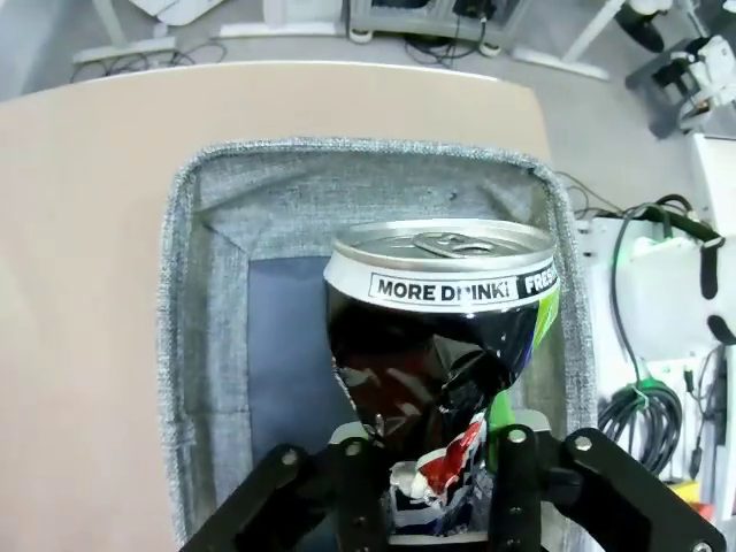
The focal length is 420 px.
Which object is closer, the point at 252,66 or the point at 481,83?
the point at 252,66

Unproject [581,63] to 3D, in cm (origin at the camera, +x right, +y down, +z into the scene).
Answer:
(92.0, -94.5, 146.4)

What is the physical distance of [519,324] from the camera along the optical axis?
0.302 feet

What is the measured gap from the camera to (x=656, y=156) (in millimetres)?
1420

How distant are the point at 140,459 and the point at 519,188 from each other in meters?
0.31

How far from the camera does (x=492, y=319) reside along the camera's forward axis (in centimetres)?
8.9

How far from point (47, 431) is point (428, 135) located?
0.38 metres

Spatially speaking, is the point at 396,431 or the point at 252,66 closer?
the point at 396,431

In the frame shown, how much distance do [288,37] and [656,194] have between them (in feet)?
5.03

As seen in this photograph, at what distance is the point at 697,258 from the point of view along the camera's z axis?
329mm

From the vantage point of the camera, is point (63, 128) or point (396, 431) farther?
point (63, 128)

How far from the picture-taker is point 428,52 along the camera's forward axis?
1.34m

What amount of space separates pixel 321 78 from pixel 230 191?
0.489 ft

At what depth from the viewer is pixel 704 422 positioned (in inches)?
17.35

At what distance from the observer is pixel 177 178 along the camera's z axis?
0.634ft

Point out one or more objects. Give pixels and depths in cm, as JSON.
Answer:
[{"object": "dark crushed can", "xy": [444, 334], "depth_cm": 9.0}]

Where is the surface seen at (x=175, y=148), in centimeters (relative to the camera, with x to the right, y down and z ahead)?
(-14.8, -10.2, 28.5)

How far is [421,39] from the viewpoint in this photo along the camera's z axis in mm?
1344
